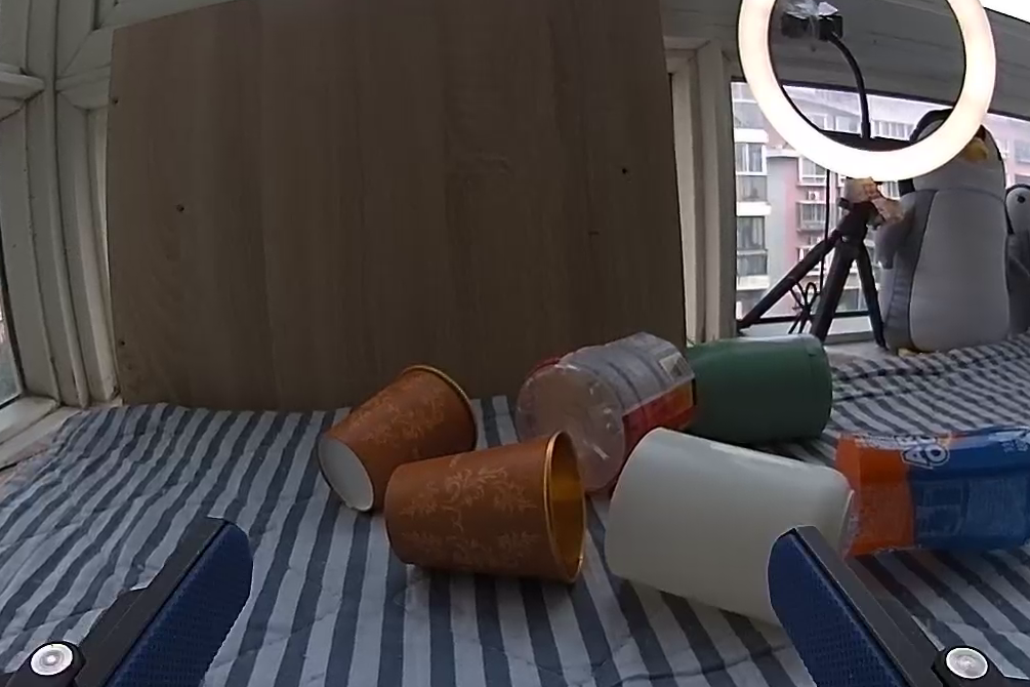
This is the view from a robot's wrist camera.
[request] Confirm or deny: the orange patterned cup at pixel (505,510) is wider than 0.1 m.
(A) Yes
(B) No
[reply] (B) No
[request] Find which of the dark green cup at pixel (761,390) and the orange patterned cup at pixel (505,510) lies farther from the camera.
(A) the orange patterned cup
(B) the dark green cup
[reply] (B) the dark green cup
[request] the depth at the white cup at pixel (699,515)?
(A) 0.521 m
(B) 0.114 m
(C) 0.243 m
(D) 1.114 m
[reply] (C) 0.243 m
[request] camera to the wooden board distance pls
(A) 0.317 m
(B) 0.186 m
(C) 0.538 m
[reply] (C) 0.538 m
